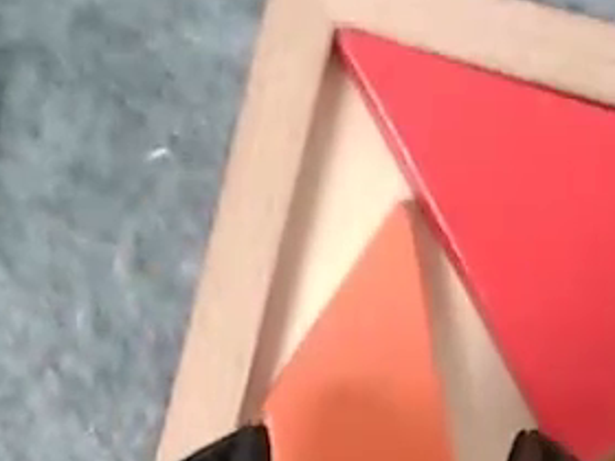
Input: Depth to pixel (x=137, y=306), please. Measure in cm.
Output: Around 14.5 centimetres.
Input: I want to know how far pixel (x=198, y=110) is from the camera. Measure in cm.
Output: Around 14.4 centimetres.
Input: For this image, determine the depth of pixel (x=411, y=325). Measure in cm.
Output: Around 13.4 centimetres.
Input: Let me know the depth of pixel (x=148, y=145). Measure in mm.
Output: Around 144 millimetres.
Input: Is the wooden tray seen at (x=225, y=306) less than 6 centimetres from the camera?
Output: Nope.
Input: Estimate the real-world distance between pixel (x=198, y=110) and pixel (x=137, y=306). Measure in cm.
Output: Around 3.0 centimetres.
